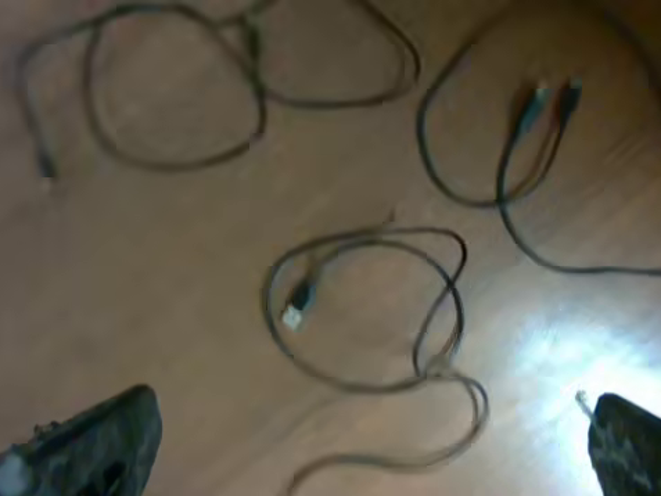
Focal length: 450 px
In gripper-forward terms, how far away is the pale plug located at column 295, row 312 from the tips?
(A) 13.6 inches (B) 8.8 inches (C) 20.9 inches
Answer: B
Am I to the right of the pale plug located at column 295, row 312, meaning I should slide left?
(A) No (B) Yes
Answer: B
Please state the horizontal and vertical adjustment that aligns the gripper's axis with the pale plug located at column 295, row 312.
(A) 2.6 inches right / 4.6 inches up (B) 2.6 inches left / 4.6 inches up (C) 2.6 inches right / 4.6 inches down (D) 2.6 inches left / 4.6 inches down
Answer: D
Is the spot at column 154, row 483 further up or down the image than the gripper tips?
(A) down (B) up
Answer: A
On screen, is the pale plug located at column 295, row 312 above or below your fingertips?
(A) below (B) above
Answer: B
